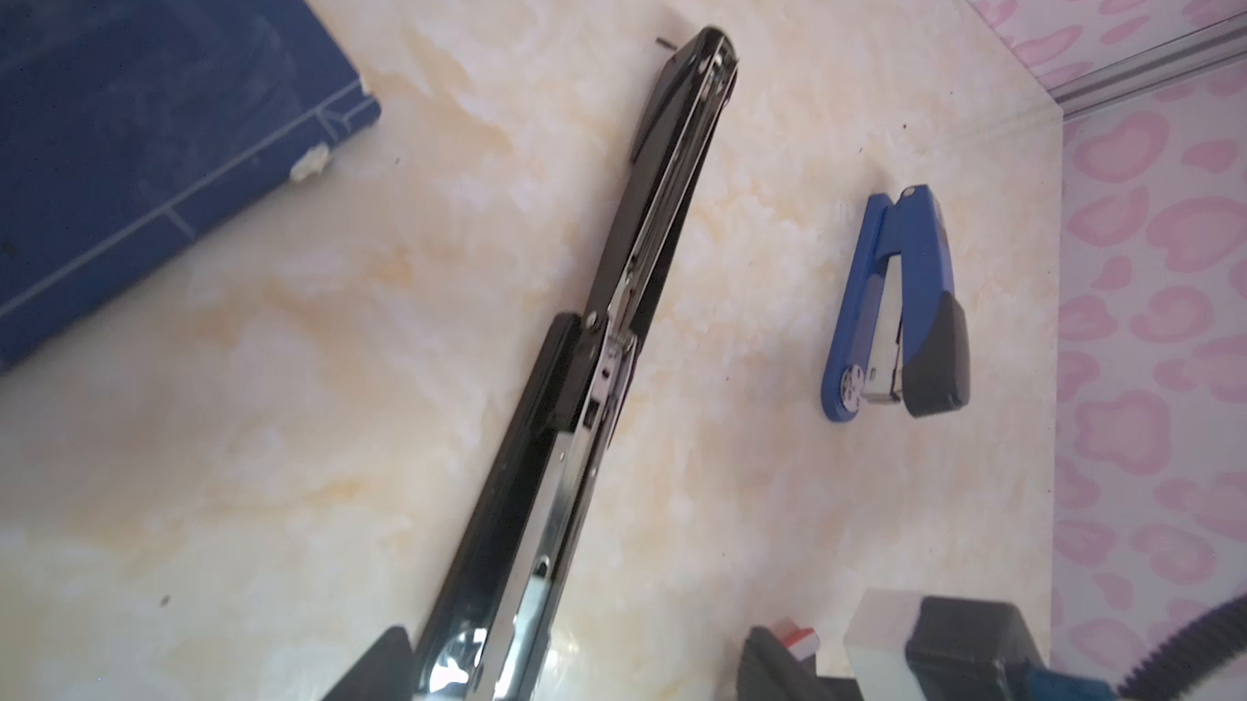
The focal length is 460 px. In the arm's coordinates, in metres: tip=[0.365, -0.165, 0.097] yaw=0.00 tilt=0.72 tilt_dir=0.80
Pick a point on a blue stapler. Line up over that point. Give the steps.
Blue stapler: pixel (898, 356)
Spot straight below the gripper: (442, 542)
Error right in the image: about 0.263 m
Error up in the image: about 0.075 m
Image right, in the arm's axes = (cos(yaw), sin(yaw)) = (cos(0.00), sin(0.00)) = (1.000, 0.000)
Image up, in the arm's axes = (-sin(yaw), cos(yaw)) = (0.000, 1.000)
Move = error right * image right + error up * image up = 0.263 * (1.000, 0.000) + 0.075 * (0.000, 1.000) = (0.263, 0.075) m
Target = tip + move = (0.365, -0.165) + (0.263, 0.075) = (0.628, -0.090) m
Length of the move = sqrt(0.263^2 + 0.075^2) = 0.273 m
Lined up to begin with (within 0.02 m)? 0.273 >= 0.02, so no
